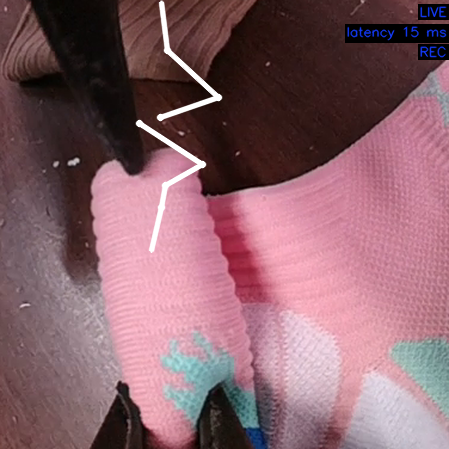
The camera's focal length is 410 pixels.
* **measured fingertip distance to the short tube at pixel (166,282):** 0.04 m.
